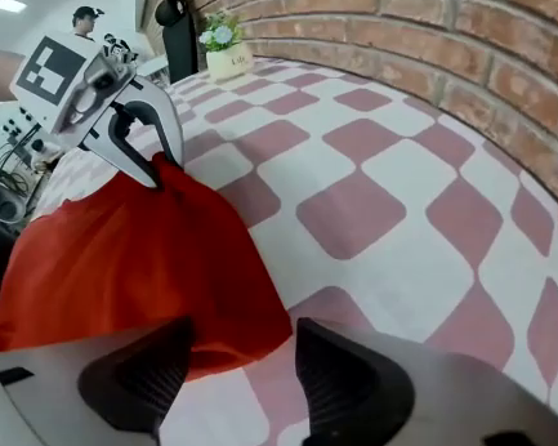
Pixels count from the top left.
Input: Now find how far the surface at (223, 190) is from the surface at (367, 146).
Output: The distance is about 164 mm.
Input: In this photo, does the surface at (367, 146) lie less than 300 mm from the point the shot was taken from? Yes or no?
Output: Yes
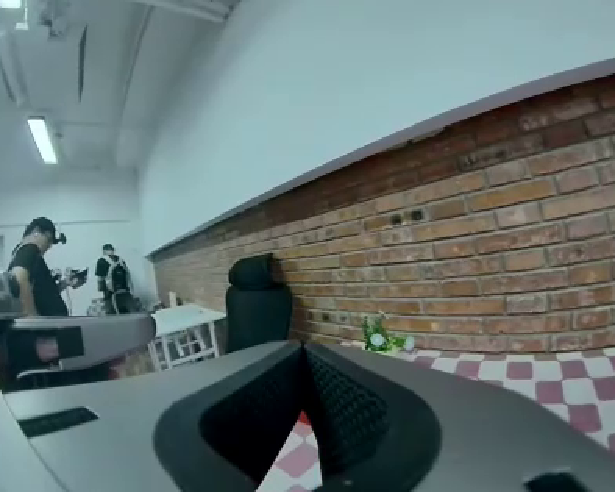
Input: Now find how far the surface at (263, 246) is from the surface at (213, 202).
Output: The distance is about 431 mm.
Input: In this photo, does the surface at (178, 91) lie less than 3000 mm from the point the shot was taken from? Yes or no?
Output: Yes
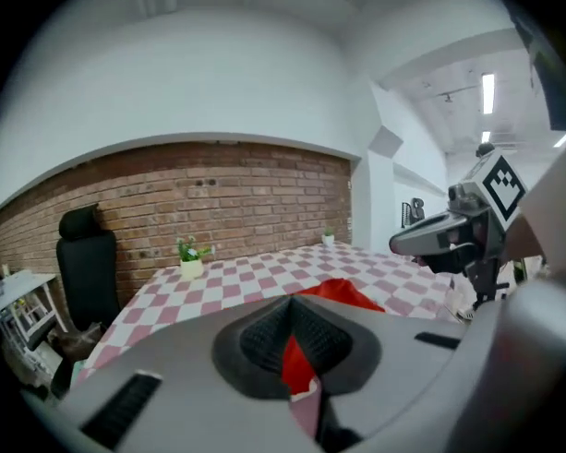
Input: Now find how far the surface at (326, 210) is from the surface at (321, 244).
Output: The distance is about 264 mm.
Input: In this photo, does the surface at (321, 244) lie less than 2000 mm from the point the shot was taken from? Yes or no?
Output: Yes
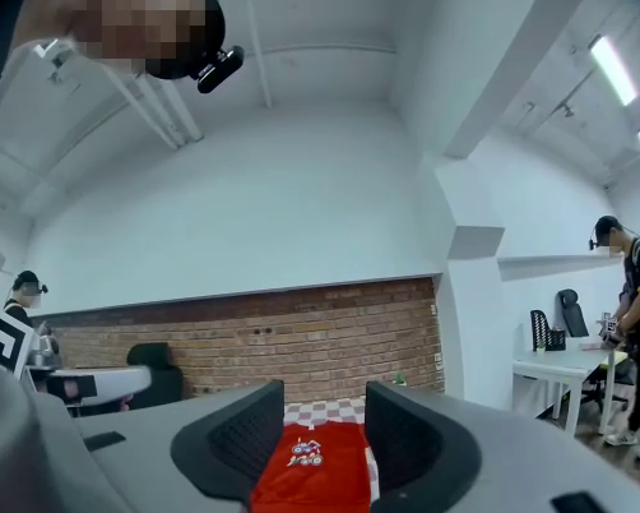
Input: Now find how far the surface at (362, 255) is from the surface at (360, 146).
Output: The distance is about 857 mm.
Input: In this photo, does the surface at (360, 146) lie less than 750 mm from the point the shot was taken from? Yes or no?
Output: No
